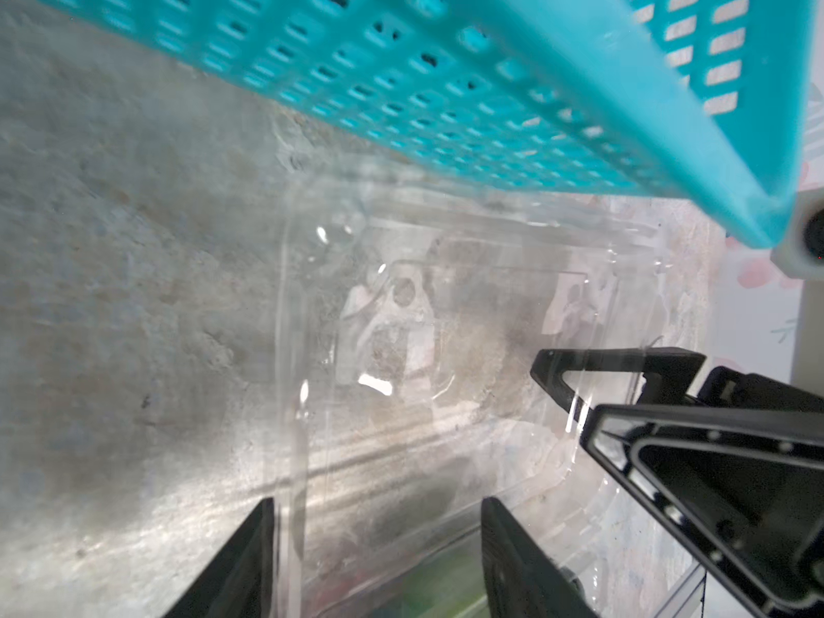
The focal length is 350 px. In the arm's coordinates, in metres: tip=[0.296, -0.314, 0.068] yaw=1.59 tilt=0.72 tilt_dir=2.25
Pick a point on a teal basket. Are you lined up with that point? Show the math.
Teal basket: at (645, 97)
Going straight down, the gripper lands at: (309, 444)
Error right in the image: about 0.006 m
Error up in the image: about 0.081 m
Image right, in the arm's axes = (cos(yaw), sin(yaw)) = (cos(1.59), sin(1.59)) = (-0.019, 1.000)
Image up, in the arm's axes = (-sin(yaw), cos(yaw)) = (-1.000, -0.019)
Move = error right * image right + error up * image up = 0.006 * (-0.019, 1.000) + 0.081 * (-1.000, -0.019) = (-0.081, 0.004) m
Goal = tip + move = (0.296, -0.314) + (-0.081, 0.004) = (0.215, -0.310) m
Distance to move = sqrt((-0.081)^2 + 0.004^2) = 0.081 m
Lined up (within 0.02 m)? 0.081 >= 0.02, so no
